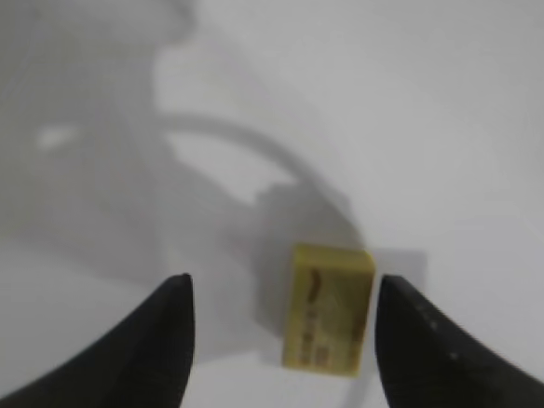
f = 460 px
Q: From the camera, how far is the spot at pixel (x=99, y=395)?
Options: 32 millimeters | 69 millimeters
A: 69 millimeters
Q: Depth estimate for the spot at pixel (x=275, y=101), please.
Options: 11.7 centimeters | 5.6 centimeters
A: 11.7 centimeters
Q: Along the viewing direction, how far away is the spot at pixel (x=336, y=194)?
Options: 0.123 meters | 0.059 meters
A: 0.123 meters
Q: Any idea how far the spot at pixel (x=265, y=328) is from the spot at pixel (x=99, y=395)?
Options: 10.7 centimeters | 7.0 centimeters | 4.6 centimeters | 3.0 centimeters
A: 7.0 centimeters
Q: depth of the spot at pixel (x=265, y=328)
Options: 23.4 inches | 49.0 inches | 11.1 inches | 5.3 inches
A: 5.3 inches
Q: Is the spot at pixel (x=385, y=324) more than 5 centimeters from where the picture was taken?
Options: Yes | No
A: Yes
